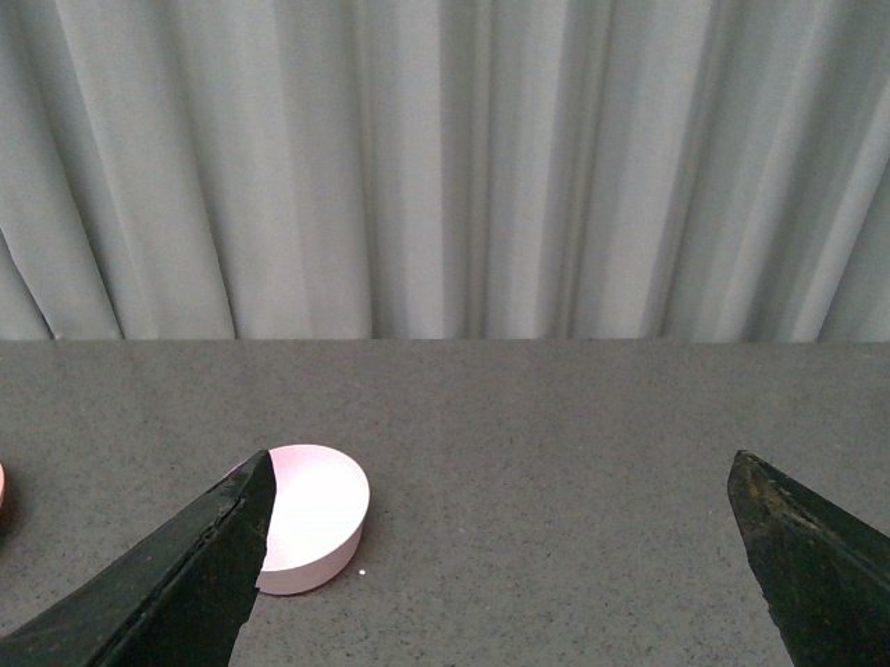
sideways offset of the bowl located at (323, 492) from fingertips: left by 113 millimeters
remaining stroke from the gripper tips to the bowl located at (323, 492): 265 millimeters
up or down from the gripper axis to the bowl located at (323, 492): down
